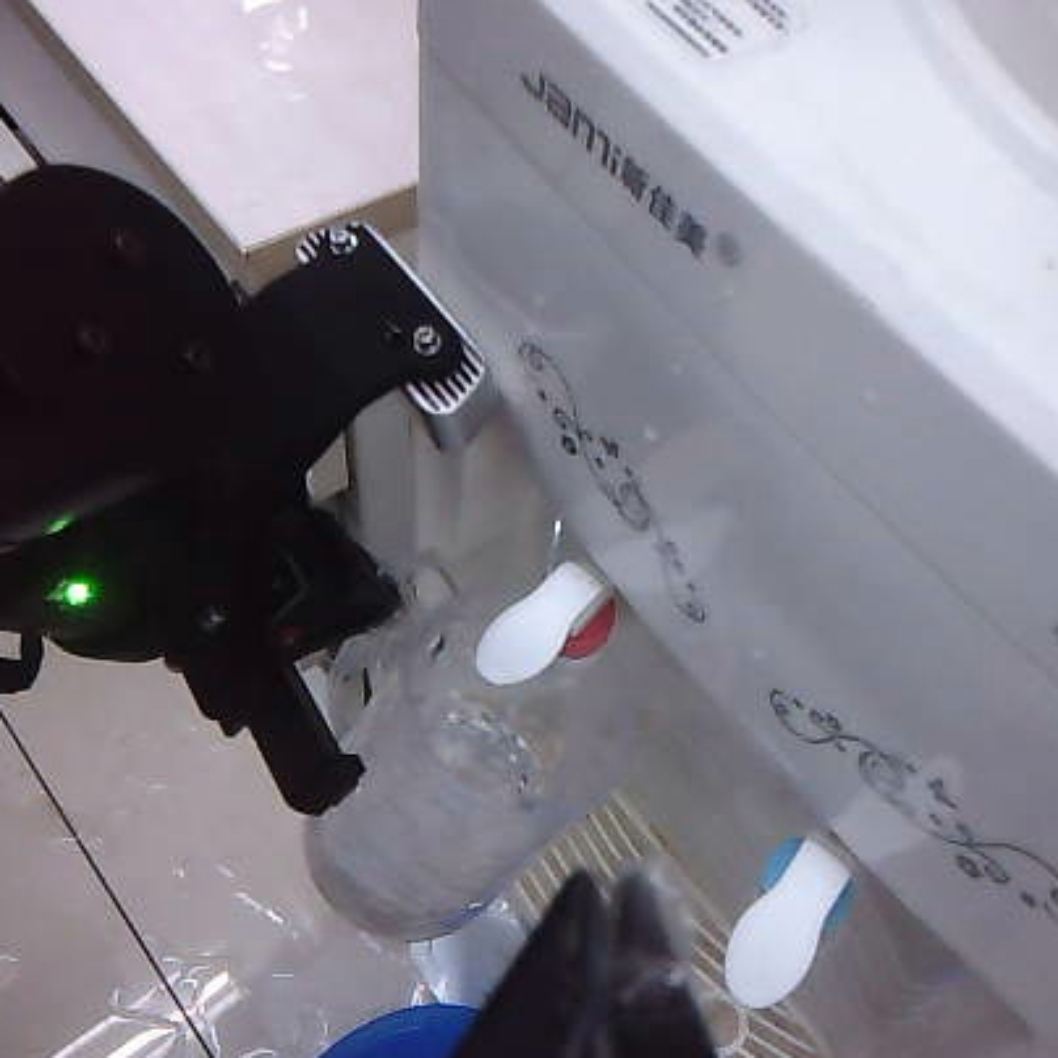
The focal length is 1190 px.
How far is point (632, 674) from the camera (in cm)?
38.0
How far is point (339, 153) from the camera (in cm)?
48.6
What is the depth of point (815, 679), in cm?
27.4
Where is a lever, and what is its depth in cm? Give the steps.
Pixel: (781, 928)
Opposite edges: (744, 1003), (826, 851)
Apparent span = √((826 - 744)² + (1003 - 851)²) = 173 px
Physical span ≈ 4.4 cm
Distance from the camera = focal length · physical span / apparent span = 1190 · 4.4 / 173 = 30.3 cm
